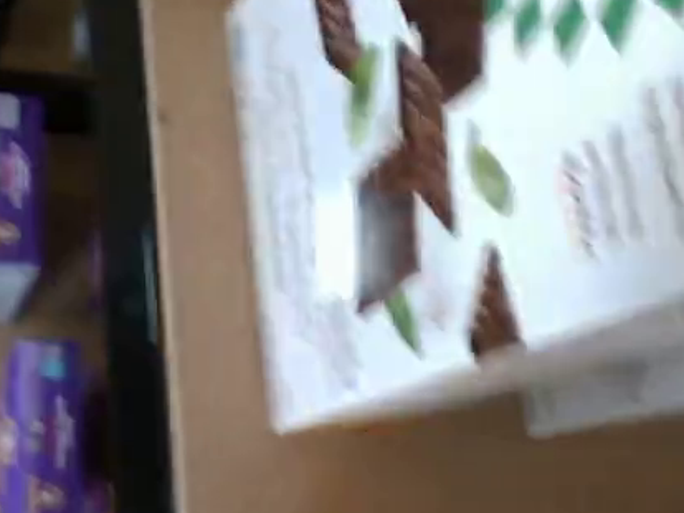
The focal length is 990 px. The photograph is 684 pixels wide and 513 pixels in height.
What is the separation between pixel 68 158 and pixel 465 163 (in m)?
0.85

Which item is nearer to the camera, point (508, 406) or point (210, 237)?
point (210, 237)

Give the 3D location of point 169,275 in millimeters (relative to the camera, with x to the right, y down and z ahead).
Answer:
(-53, 6, 306)

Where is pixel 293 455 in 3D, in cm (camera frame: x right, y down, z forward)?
(-1.5, 6.1, 30.6)

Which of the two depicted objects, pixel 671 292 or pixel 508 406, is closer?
pixel 671 292

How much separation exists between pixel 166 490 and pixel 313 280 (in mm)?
86

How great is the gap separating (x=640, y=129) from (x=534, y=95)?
28 millimetres

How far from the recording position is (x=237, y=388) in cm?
30.4

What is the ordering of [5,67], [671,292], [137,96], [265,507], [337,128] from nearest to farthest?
[671,292] < [337,128] < [265,507] < [137,96] < [5,67]

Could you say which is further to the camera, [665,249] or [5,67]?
[5,67]

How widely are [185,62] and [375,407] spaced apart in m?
0.14

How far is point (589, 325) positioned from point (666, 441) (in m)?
0.21

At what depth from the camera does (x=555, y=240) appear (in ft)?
0.60

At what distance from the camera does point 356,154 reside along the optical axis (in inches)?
9.87

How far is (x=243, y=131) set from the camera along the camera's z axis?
0.33 m

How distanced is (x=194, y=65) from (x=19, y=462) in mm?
470

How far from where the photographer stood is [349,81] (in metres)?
0.25

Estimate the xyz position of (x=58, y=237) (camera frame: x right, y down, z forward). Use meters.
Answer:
(-0.277, -0.019, 0.973)

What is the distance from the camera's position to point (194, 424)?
0.30 metres

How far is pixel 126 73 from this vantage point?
13.85 inches

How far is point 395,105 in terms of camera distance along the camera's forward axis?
0.23m

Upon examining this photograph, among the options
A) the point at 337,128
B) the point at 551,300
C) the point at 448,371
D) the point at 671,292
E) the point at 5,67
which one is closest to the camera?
the point at 671,292

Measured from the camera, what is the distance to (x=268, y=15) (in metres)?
0.30
